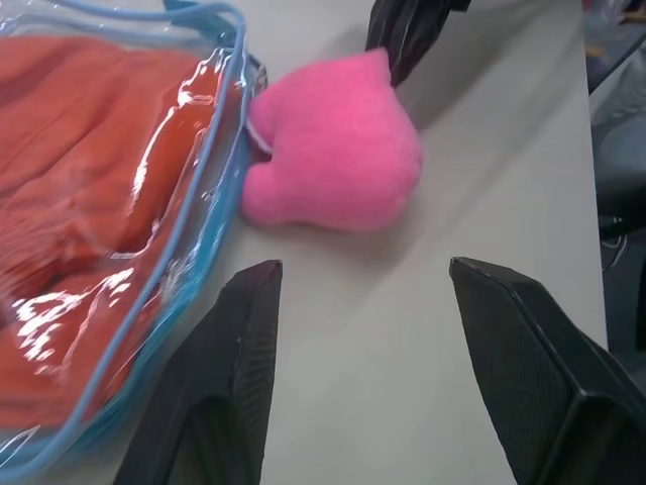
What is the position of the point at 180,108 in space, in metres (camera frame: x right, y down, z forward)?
(-0.066, -0.063, 0.184)

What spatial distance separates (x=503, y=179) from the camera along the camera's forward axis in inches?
7.84

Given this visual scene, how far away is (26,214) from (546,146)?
24.9cm

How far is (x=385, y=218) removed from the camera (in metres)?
0.180

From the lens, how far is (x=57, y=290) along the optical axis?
5.94 inches

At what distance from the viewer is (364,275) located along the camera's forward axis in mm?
175

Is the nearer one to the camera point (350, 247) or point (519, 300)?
point (519, 300)

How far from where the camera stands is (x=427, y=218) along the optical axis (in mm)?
186

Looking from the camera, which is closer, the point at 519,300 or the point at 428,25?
the point at 519,300

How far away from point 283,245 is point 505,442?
0.412 feet

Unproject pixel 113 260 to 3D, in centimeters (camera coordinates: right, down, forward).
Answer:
(-8.3, 0.6, 15.7)

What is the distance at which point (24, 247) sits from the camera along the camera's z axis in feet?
0.503

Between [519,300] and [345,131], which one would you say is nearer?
[519,300]

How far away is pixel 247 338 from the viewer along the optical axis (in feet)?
0.210

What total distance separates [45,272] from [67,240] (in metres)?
0.014

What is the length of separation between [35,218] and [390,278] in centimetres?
14.9

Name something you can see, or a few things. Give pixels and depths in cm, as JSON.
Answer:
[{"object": "charm", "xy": [334, 151], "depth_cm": 17.2}]

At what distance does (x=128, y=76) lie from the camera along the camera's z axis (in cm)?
19.8
